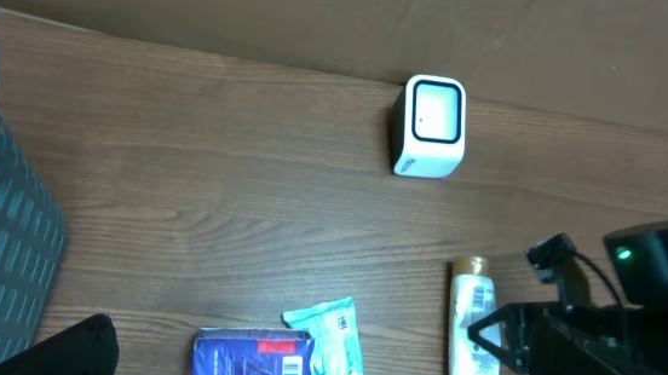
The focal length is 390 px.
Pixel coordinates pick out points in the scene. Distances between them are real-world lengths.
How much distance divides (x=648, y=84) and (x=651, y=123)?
0.436 feet

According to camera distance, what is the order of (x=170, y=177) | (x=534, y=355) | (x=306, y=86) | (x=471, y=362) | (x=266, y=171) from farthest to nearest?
(x=306, y=86)
(x=266, y=171)
(x=170, y=177)
(x=471, y=362)
(x=534, y=355)

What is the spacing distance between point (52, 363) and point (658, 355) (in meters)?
0.407

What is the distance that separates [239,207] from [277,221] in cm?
5.3

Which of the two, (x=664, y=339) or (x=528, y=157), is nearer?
(x=664, y=339)

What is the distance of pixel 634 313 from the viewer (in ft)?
1.131

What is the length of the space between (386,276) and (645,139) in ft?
1.924

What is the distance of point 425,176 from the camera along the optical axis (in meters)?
0.582

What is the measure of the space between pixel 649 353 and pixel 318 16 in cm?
50.5

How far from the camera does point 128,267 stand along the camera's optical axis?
17.34 inches

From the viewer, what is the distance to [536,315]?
380 millimetres

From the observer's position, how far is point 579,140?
697 mm

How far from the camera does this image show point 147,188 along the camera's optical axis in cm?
48.2

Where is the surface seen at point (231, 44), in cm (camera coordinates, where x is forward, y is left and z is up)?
(58.3, 15.3, 21.3)

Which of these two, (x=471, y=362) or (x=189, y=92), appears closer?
(x=471, y=362)

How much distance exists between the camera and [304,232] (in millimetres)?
509

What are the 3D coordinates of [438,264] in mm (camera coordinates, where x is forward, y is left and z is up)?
(538, -141, -105)

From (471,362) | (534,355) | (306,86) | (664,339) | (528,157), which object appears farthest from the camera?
(528,157)

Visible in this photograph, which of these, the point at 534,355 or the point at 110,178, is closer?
the point at 534,355

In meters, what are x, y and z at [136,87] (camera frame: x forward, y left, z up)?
(0.533, 0.274, 0.138)

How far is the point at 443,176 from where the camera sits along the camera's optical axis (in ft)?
1.956

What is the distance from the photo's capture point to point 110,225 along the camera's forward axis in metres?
0.453

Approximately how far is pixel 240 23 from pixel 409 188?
0.335 meters
